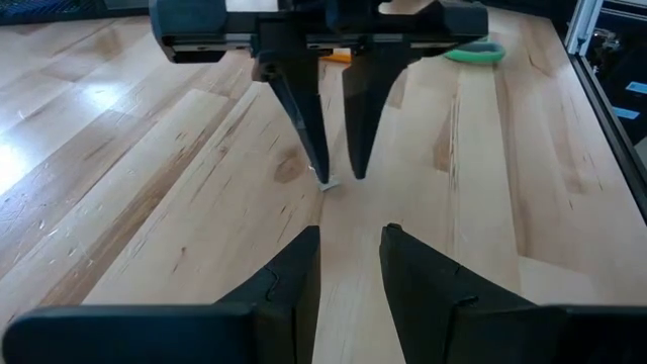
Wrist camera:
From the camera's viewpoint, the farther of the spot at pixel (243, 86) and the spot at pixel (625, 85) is the spot at pixel (625, 85).
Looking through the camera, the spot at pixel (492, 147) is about 26.2 centimeters away.
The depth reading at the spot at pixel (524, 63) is 36.0 centimeters.
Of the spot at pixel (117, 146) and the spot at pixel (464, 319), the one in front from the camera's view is the spot at pixel (464, 319).
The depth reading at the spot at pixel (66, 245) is 17.4 centimeters.
